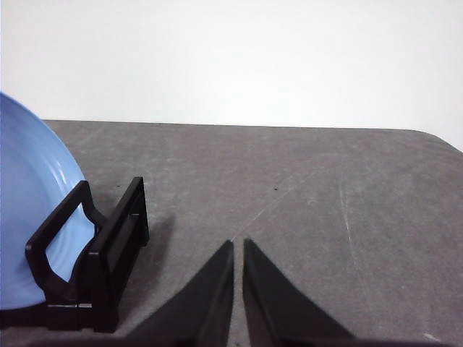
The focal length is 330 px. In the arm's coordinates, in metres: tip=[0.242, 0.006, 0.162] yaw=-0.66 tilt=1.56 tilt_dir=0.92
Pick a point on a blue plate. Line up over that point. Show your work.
Blue plate: pixel (30, 210)
Where the gripper would land: below the image
Gap right in the image ~ -0.198 m
Gap up in the image ~ 0.168 m
Image right, in the arm's axes = (cos(yaw), sin(yaw)) = (cos(-0.66), sin(-0.66)) = (0.790, -0.613)
Image up, in the arm's axes = (-sin(yaw), cos(yaw)) = (0.613, 0.790)
Move = gap right * image right + gap up * image up = -0.198 * (0.790, -0.613) + 0.168 * (0.613, 0.790) = (-0.053, 0.254) m
Goal = tip + move = (0.242, 0.006) + (-0.053, 0.254) = (0.189, 0.260) m
Distance to move = sqrt((-0.053)**2 + 0.254**2) = 0.259 m
Lined up before moving (within 0.02 m)? 0.259 >= 0.02, so no
